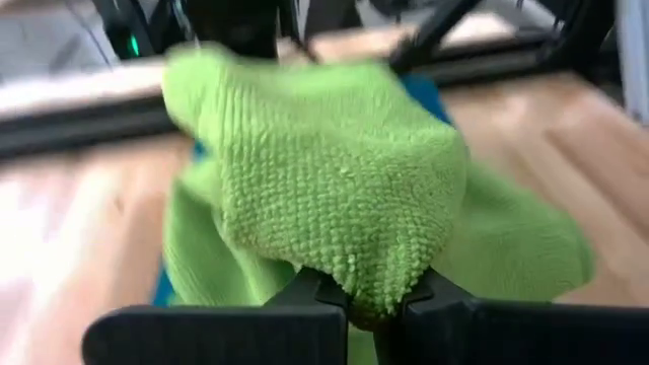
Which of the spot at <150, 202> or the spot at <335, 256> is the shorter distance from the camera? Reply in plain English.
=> Of the spot at <150, 202> and the spot at <335, 256>, the shallower in depth is the spot at <335, 256>.
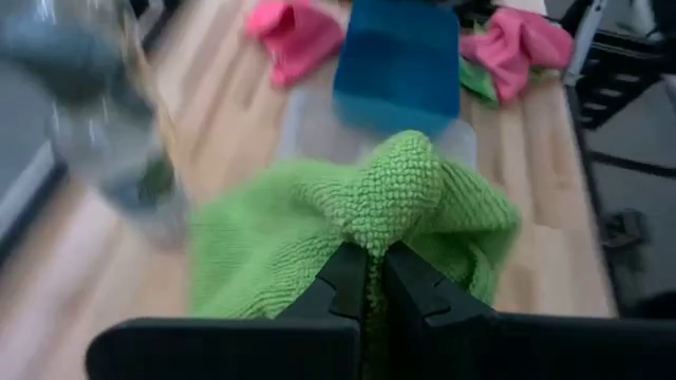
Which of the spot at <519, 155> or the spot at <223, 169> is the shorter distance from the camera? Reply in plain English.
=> Of the spot at <519, 155> and the spot at <223, 169>, the shallower in depth is the spot at <223, 169>.
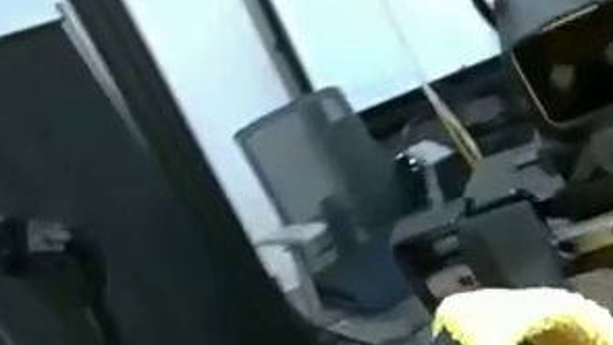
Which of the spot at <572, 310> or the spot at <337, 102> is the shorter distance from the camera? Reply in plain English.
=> Of the spot at <572, 310> and the spot at <337, 102>, the shallower in depth is the spot at <572, 310>.
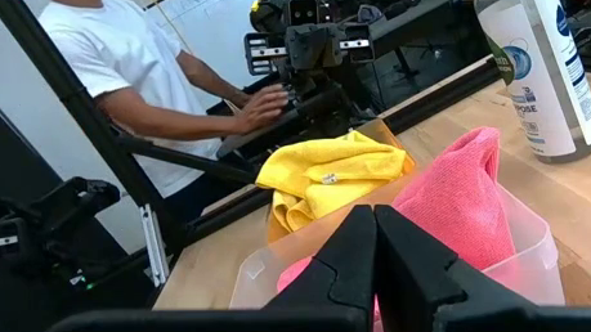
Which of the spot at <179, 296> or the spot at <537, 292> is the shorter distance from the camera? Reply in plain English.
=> Of the spot at <179, 296> and the spot at <537, 292>, the shallower in depth is the spot at <537, 292>.
